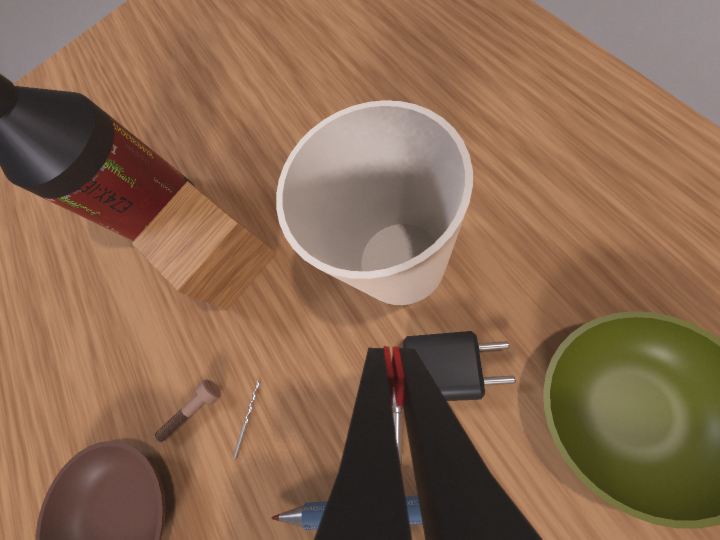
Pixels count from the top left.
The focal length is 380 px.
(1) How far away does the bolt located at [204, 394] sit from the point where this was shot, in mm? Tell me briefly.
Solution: About 242 mm.
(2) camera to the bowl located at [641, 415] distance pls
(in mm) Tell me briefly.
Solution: About 193 mm.
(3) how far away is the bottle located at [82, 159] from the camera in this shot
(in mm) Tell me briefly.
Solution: Looks like 218 mm.
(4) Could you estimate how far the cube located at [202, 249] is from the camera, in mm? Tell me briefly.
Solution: About 229 mm.
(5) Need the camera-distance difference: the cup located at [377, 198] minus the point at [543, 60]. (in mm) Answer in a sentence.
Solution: My estimate is -46 mm.
